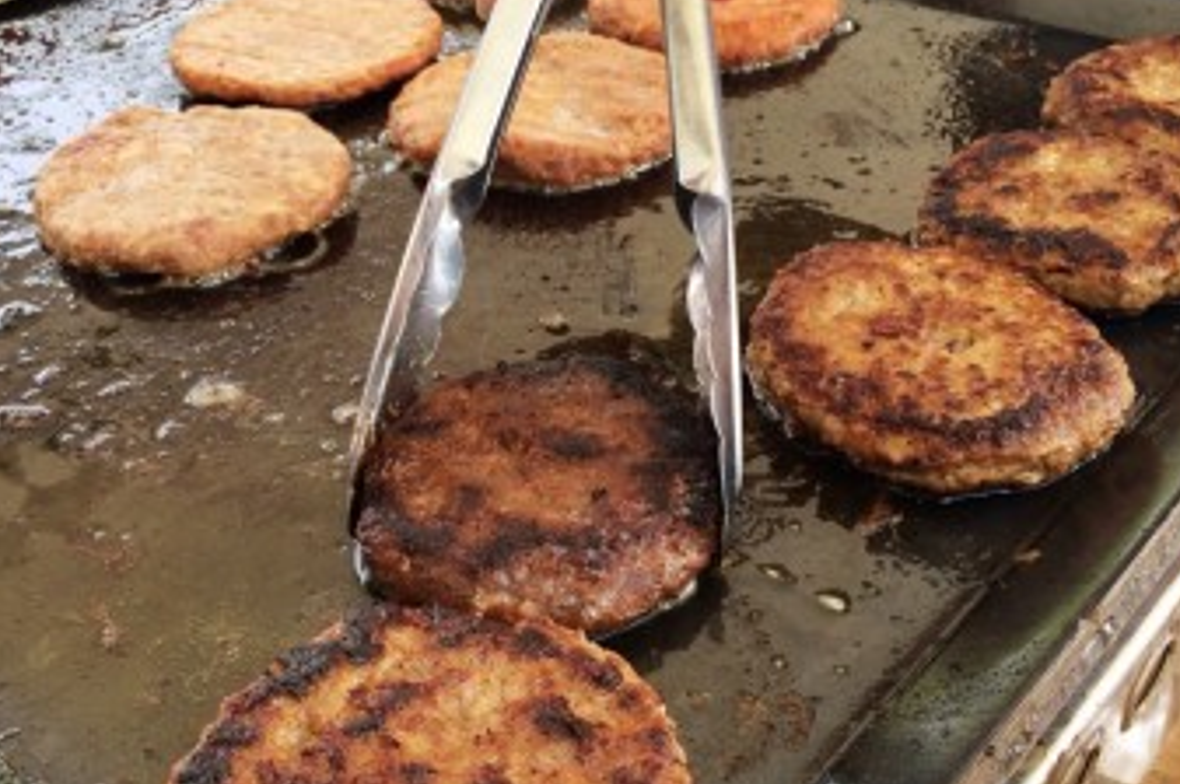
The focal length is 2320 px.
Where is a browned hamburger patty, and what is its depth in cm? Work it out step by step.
Position in the image: (936, 365)
Edge pixels: (754, 320), (1125, 418)
Size in the image = sqrt((1125 - 754)^2 + (418 - 320)^2) = 384 px
Real size ≈ 9.7 cm
Distance from the camera = focal length * real size / size in the image = 2320 * 9.7 / 384 = 58.6 cm
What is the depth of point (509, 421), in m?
0.58
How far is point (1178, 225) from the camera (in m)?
0.63
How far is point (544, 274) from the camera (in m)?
0.66
